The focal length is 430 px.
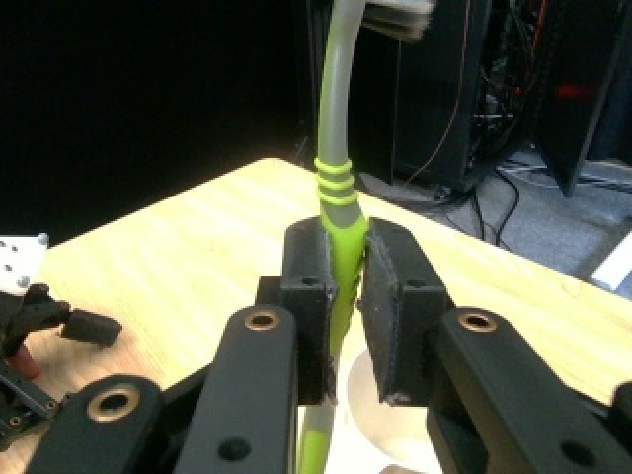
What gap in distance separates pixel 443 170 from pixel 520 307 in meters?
1.339

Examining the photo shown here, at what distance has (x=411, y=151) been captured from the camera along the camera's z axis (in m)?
1.681

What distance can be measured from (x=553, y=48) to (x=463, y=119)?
1.955ft

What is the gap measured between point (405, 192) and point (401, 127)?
273 millimetres

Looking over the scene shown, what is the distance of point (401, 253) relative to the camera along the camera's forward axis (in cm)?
8.8

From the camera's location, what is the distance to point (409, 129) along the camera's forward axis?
5.375 ft

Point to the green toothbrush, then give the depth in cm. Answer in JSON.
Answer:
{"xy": [338, 202], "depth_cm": 9.4}

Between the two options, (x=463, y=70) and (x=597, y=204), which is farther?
(x=597, y=204)

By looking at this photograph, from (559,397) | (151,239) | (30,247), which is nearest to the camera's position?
(559,397)

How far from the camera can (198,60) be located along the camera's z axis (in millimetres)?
1104

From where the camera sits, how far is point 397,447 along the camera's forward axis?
267 millimetres

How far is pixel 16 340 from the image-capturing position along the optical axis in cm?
30.4

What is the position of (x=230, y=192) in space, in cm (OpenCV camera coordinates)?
(-11.6, -6.0, 57.6)

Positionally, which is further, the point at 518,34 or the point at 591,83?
the point at 518,34

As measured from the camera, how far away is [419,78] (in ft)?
4.982

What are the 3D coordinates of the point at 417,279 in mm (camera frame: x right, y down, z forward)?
(18, 8, 78)

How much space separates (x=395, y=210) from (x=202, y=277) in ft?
0.777

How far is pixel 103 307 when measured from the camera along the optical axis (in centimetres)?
39.6
